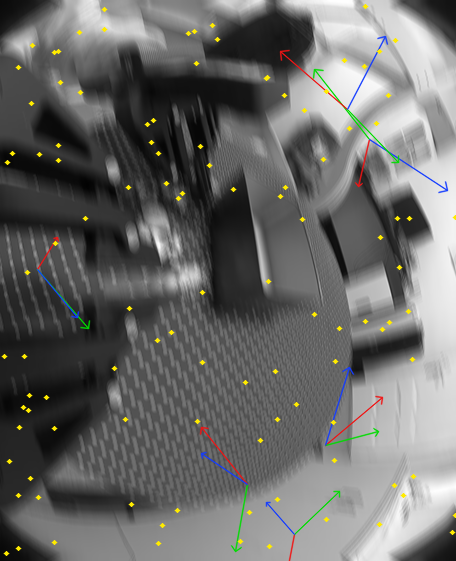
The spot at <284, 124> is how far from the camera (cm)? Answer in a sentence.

In camera coordinates, the spot at <284, 124> has a depth of 143.3 centimetres.

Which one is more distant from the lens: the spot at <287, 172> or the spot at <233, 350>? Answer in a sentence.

Measured from the camera, the farther of the spot at <287, 172> and the spot at <233, 350> is the spot at <287, 172>.

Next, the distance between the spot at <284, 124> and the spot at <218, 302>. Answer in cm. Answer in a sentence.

As the crow flies, the spot at <284, 124> to the spot at <218, 302> is 187.4 centimetres.

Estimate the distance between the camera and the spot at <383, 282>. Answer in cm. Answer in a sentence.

The depth of the spot at <383, 282> is 120.8 centimetres.

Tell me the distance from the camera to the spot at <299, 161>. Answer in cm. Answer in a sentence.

The z-distance from the camera to the spot at <299, 161> is 151.2 centimetres.

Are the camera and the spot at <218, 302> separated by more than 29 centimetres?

No

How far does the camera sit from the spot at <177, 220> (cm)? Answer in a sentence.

The camera is separated from the spot at <177, 220> by 22.2 centimetres.

